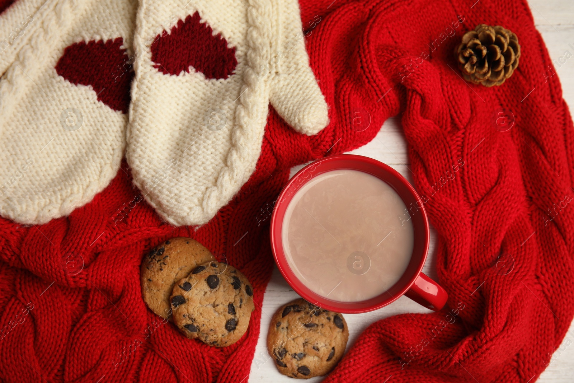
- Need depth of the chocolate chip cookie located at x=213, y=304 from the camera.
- About 39.6 cm.
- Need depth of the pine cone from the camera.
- About 41.3 cm.
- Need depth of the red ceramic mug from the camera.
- About 36.4 cm.
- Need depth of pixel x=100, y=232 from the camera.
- About 39.8 cm.
